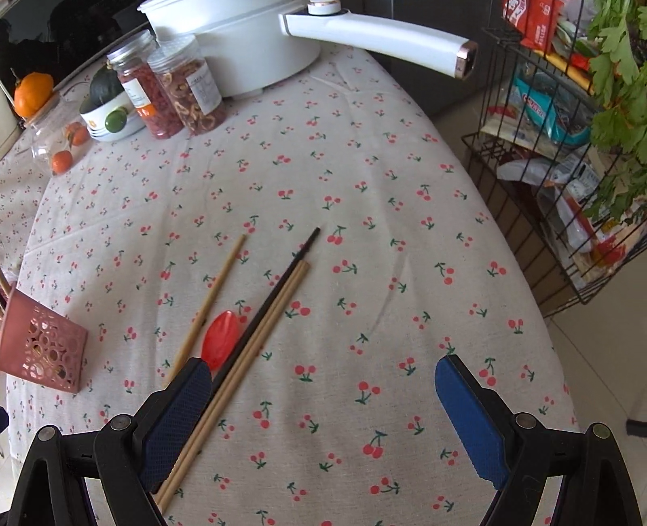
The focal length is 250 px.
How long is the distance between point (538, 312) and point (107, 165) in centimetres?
53.2

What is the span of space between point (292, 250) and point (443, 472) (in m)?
0.194

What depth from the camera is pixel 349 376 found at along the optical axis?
186mm

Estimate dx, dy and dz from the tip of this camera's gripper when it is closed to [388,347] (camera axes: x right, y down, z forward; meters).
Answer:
(0.041, 0.013, 0.061)

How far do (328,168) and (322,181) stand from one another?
1.6cm

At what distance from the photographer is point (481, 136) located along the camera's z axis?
0.374 meters

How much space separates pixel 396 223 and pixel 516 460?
0.199 meters

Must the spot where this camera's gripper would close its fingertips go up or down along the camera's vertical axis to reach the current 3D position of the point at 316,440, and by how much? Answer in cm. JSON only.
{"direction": "down", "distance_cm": 7.0}

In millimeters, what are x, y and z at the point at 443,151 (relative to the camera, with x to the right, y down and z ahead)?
(117, -119, 264)

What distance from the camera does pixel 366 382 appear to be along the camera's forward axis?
182 mm

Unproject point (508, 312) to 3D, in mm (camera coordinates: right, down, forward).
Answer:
(131, 29, 185)

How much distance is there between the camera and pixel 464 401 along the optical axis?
8.6 cm

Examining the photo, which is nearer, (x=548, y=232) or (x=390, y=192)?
(x=390, y=192)

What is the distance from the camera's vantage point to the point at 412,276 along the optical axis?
210 mm

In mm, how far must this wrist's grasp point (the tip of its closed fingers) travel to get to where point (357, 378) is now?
67

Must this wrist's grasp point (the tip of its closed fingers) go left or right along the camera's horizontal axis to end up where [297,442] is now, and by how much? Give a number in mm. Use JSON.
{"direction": "left", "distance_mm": 19}

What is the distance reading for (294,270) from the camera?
222mm

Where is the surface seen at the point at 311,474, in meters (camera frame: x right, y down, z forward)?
(-0.009, 0.128, 0.158)

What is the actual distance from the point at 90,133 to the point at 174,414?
48.3 centimetres

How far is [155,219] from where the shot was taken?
0.884 ft

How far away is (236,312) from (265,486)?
12.8 centimetres

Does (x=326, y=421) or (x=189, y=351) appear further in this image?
(x=189, y=351)

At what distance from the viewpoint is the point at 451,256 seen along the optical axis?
0.696 feet

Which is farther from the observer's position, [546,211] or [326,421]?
[546,211]

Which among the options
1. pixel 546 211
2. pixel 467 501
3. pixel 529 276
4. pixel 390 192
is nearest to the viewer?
pixel 467 501

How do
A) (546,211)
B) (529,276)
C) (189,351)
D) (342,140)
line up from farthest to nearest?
(529,276) > (546,211) > (342,140) > (189,351)

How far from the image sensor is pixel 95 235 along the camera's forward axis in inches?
10.79
